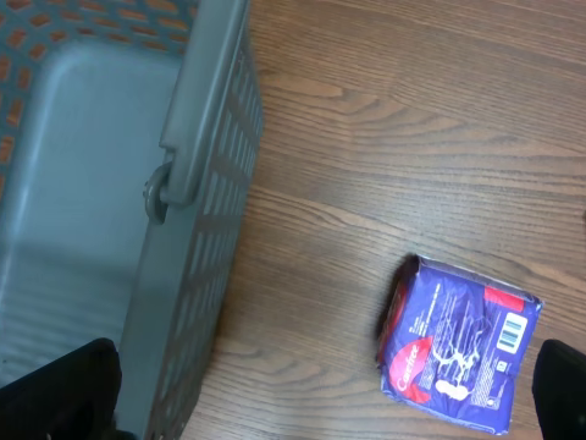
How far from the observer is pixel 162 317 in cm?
19.1

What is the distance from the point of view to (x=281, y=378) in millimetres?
410

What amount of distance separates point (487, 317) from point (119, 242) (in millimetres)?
368

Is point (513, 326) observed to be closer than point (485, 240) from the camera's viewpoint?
Yes

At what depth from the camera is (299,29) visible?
0.42m

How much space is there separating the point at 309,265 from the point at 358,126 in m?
0.15

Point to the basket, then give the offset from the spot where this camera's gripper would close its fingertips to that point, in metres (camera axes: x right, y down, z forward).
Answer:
(73, 220), offset (-0.235, -0.033, 0.336)

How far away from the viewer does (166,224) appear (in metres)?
0.19

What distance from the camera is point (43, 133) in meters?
0.44

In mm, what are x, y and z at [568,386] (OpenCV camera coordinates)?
(51, 31, 70)

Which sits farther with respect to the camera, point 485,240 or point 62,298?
point 62,298

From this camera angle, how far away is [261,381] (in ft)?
1.35

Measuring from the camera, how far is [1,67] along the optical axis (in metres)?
0.38

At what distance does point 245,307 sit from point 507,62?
0.37m

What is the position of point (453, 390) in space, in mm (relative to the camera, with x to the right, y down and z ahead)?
(140, 149, 335)

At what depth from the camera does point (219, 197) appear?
0.27 m

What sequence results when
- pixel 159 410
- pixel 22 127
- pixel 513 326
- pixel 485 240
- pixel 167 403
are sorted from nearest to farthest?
pixel 159 410 → pixel 167 403 → pixel 513 326 → pixel 485 240 → pixel 22 127

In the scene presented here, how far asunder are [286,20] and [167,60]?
13.1 centimetres
